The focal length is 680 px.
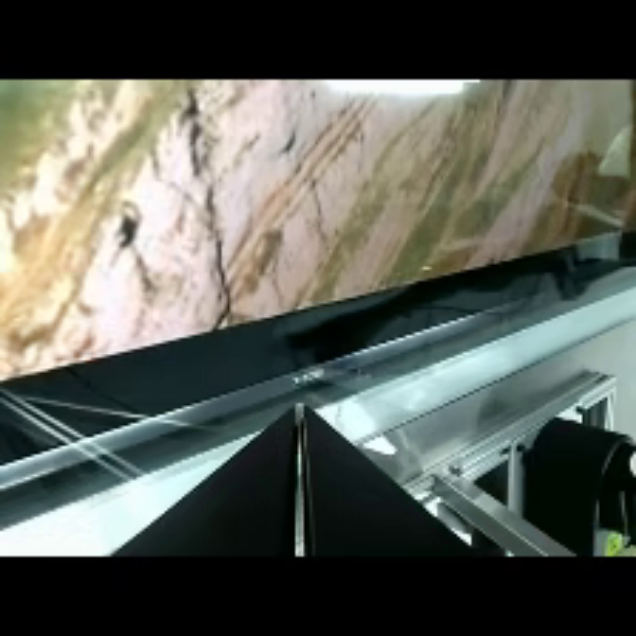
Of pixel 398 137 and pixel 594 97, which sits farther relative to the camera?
pixel 594 97

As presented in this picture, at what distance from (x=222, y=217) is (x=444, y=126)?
214 millimetres

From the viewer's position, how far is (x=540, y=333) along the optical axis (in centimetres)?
67.6

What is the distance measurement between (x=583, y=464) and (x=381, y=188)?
0.33 meters

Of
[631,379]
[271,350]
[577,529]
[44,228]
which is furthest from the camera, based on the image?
[631,379]

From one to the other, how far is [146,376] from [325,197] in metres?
0.16

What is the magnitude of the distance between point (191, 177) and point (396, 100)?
6.92 inches

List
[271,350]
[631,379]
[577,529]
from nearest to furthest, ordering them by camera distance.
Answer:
[271,350], [577,529], [631,379]

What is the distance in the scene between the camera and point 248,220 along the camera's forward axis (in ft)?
1.32

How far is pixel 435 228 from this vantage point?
535 mm

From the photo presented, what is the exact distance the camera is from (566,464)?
2.073ft

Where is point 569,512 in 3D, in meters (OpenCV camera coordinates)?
(0.251, 0.169, 0.628)

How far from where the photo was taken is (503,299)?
2.123 feet

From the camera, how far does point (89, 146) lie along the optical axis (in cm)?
32.9

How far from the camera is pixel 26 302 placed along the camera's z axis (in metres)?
0.32

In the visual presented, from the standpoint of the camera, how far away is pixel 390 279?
513 millimetres

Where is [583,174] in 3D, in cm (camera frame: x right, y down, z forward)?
(28.9, -15.5, 68.5)

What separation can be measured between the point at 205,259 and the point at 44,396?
114mm

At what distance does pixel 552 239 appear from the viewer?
673 millimetres

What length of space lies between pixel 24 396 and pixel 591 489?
0.50m

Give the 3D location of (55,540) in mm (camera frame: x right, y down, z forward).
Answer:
(-122, 108, 346)

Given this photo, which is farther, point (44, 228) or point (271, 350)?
point (271, 350)
